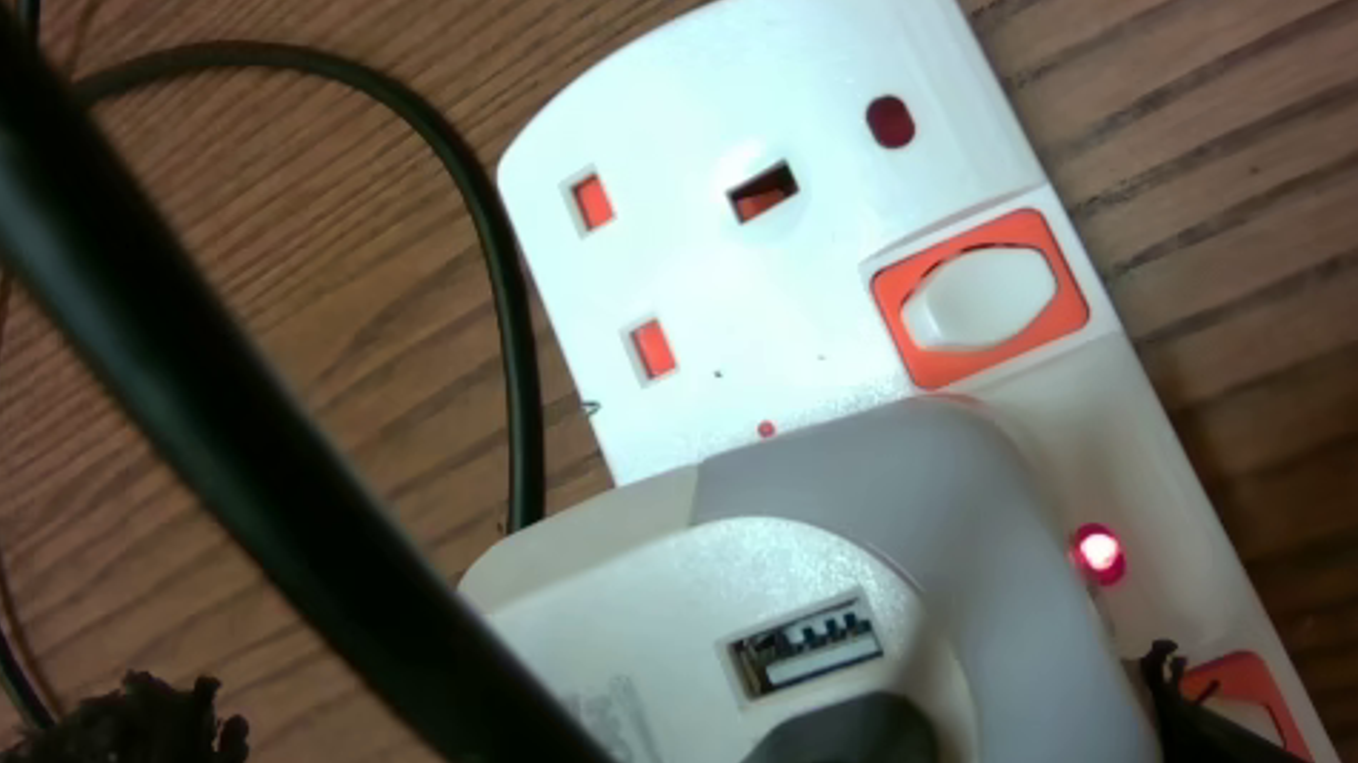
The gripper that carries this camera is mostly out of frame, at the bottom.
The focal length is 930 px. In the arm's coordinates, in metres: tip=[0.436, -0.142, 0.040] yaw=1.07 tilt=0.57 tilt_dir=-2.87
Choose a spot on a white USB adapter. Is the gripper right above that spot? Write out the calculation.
White USB adapter: pixel (819, 570)
Where the gripper would land: (664, 733)
Gap right in the picture ≈ 0.018 m
Gap up in the picture ≈ 0.020 m
Picture right, in the arm's axes = (cos(yaw), sin(yaw)) = (cos(1.07), sin(1.07)) = (0.480, 0.877)
Picture up, in the arm's axes = (-sin(yaw), cos(yaw)) = (-0.877, 0.480)
Move = gap right × picture right + gap up × picture up = 0.018 × (0.480, 0.877) + 0.020 × (-0.877, 0.480) = (-0.009, 0.025) m
New position = tip + move = (0.436, -0.142) + (-0.009, 0.025) = (0.427, -0.117) m
Distance to move = √((-0.009)² + 0.025²) = 0.027 m
Lined up (within 0.02 m)? 0.027 ≥ 0.02, so no
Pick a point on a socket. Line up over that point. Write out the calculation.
Socket: pixel (759, 115)
Where the gripper would land: (664, 733)
Gap right in the picture ≈ 0.001 m
Gap up in the picture ≈ 0.069 m
Picture right, in the arm's axes = (cos(yaw), sin(yaw)) = (cos(1.07), sin(1.07)) = (0.480, 0.877)
Picture up, in the arm's axes = (-sin(yaw), cos(yaw)) = (-0.877, 0.480)
Move = gap right × picture right + gap up × picture up = 0.001 × (0.480, 0.877) + 0.069 × (-0.877, 0.480) = (-0.060, 0.034) m
New position = tip + move = (0.436, -0.142) + (-0.060, 0.034) = (0.376, -0.108) m
Distance to move = √((-0.060)² + 0.034²) = 0.069 m
Lined up to begin with (within 0.02 m)? 0.069 ≥ 0.02, so no
